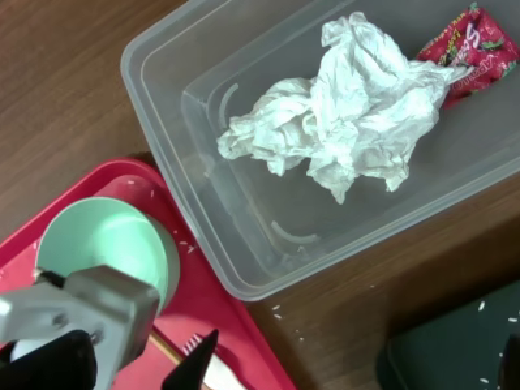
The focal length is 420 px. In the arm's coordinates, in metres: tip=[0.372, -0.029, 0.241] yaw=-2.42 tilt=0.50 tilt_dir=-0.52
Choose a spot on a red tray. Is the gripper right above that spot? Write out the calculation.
Red tray: at (203, 309)
Where the gripper would land: (353, 254)
Gap right in the picture ≈ -0.127 m
Gap up in the picture ≈ -0.051 m
Picture right, in the arm's axes = (cos(yaw), sin(yaw)) = (cos(-2.42), sin(-2.42)) = (-0.751, -0.661)
Picture up, in the arm's axes = (-sin(yaw), cos(yaw)) = (0.661, -0.751)
Move = gap right · picture right + gap up · picture up = -0.127 · (-0.751, -0.661) + (-0.051) · (0.661, -0.751) = (0.062, 0.122) m
Goal = tip + move = (0.372, -0.029) + (0.062, 0.122) = (0.434, 0.093) m
Length of the move = √(0.062² + 0.122²) = 0.137 m
Lined up (within 0.02 m)? 0.137 ≥ 0.02, so no
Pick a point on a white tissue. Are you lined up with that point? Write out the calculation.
White tissue: at (348, 118)
Where the gripper would land: (353, 254)
Gap right in the picture ≈ -0.002 m
Gap up in the picture ≈ 0.101 m
Picture right, in the arm's axes = (cos(yaw), sin(yaw)) = (cos(-2.42), sin(-2.42)) = (-0.751, -0.661)
Picture up, in the arm's axes = (-sin(yaw), cos(yaw)) = (0.661, -0.751)
Move = gap right · picture right + gap up · picture up = -0.002 · (-0.751, -0.661) + 0.101 · (0.661, -0.751) = (0.068, -0.075) m
Goal = tip + move = (0.372, -0.029) + (0.068, -0.075) = (0.440, -0.104) m
Length of the move = √(0.068² + (-0.075)²) = 0.101 m
Lined up (within 0.02 m)? 0.101 ≥ 0.02, so no
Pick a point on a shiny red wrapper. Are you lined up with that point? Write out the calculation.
Shiny red wrapper: at (473, 43)
Where the gripper would land: (353, 254)
Gap right in the picture ≈ 0.088 m
Gap up in the picture ≈ 0.157 m
Picture right, in the arm's axes = (cos(yaw), sin(yaw)) = (cos(-2.42), sin(-2.42)) = (-0.751, -0.661)
Picture up, in the arm's axes = (-sin(yaw), cos(yaw)) = (0.661, -0.751)
Move = gap right · picture right + gap up · picture up = 0.088 · (-0.751, -0.661) + 0.157 · (0.661, -0.751) = (0.038, -0.176) m
Goal = tip + move = (0.372, -0.029) + (0.038, -0.176) = (0.410, -0.205) m
Length of the move = √(0.038² + (-0.176)²) = 0.180 m
Lined up (within 0.02 m)? 0.180 ≥ 0.02, so no
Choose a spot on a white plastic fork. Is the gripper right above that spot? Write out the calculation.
White plastic fork: at (220, 380)
Where the gripper would land: (353, 254)
Gap right in the picture ≈ -0.109 m
Gap up in the picture ≈ -0.108 m
Picture right, in the arm's axes = (cos(yaw), sin(yaw)) = (cos(-2.42), sin(-2.42)) = (-0.751, -0.661)
Picture up, in the arm's axes = (-sin(yaw), cos(yaw)) = (0.661, -0.751)
Move = gap right · picture right + gap up · picture up = -0.109 · (-0.751, -0.661) + (-0.108) · (0.661, -0.751) = (0.010, 0.153) m
Goal = tip + move = (0.372, -0.029) + (0.010, 0.153) = (0.382, 0.124) m
Length of the move = √(0.010² + 0.153²) = 0.153 m
Lined up (within 0.02 m)? 0.153 ≥ 0.02, so no
